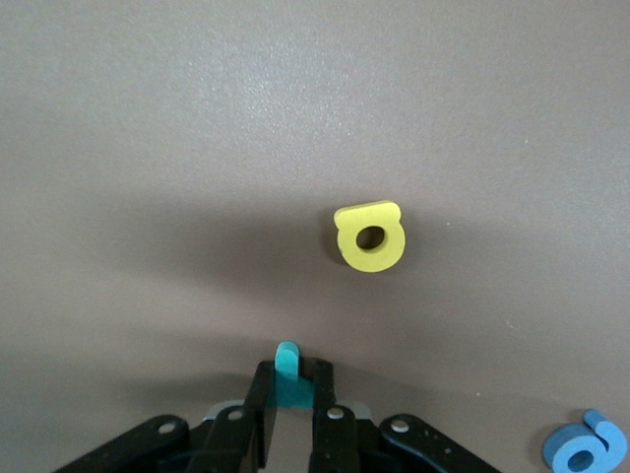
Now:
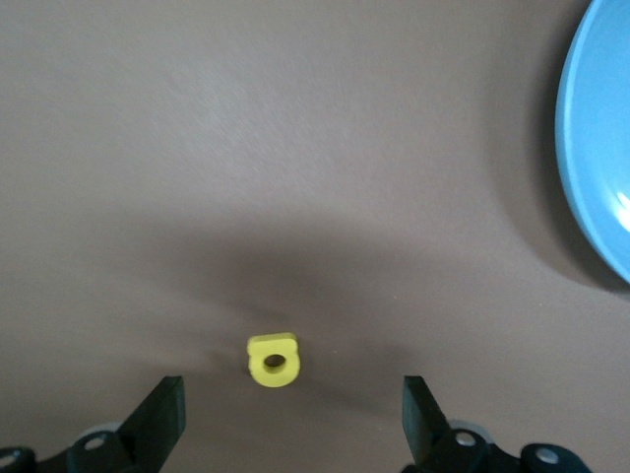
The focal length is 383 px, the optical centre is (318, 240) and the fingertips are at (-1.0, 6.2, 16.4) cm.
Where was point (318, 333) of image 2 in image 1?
[424, 201]
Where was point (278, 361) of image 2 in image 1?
[376, 237]
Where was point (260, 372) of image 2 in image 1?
[354, 253]
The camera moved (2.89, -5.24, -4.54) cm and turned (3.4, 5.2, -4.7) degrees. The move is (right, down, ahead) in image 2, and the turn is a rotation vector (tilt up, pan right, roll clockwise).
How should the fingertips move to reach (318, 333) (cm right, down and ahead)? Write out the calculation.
Same point in image 1: (424, 201)
Lens distortion: small
Without the rotation = (424, 201) rotated by (-3.4, -5.2, 4.7) degrees = (389, 232)
Disparity in y = 232 - 333 = -101 px
Pixels from centre = 232 - 240 = -8 px
Depth = (focal length * move down - pixels from centre * move ahead) / disparity = (383 * (-5.24) - (-8) * (-4.54)) / (-101) = (-2006.92 - 36.32) / (-101) = -2043.24 / (-101) = 20.2 cm
Right of the camera = (x - centre x) * depth / focal length = (318 - 318) * 20.2 / 383 = 0.0 cm
Down from the camera = (y - centre y) * depth / focal length = (333 - 240) * 20.2 / 383 = 4.9 cm
Offset = (right, down, depth) - fingertips = (0.0, 4.9, 20.2) - (-1.0, 6.2, 16.4) = (1.0, -1.3, 3.8) cm
Is that point where the fingertips would close? no
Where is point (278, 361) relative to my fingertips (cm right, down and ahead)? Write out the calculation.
Same point in image 1: (376, 237)
Lens distortion: small
Without the rotation = (376, 237) rotated by (-3.4, -5.2, 4.7) degrees = (340, 263)
Disparity in y = 263 - 361 = -98 px
Pixels from centre = 263 - 240 = 23 px
Depth = (focal length * move down - pixels from centre * move ahead) / disparity = (383 * (-5.24) - 23 * (-4.54)) / (-98) = (-2006.92 - (-104.42)) / (-98) = -1902.5 / (-98) = 19.4 cm
Right of the camera = (x - centre x) * depth / focal length = (278 - 318) * 19.4 / 383 = -2.0 cm
Down from the camera = (y - centre y) * depth / focal length = (361 - 240) * 19.4 / 383 = 6.1 cm
Offset = (right, down, depth) - fingertips = (-2.0, 6.1, 19.4) - (-1.0, 6.2, 16.4) = (-1.0, -0.1, 3.0) cm
Is that point where the fingertips would close? no
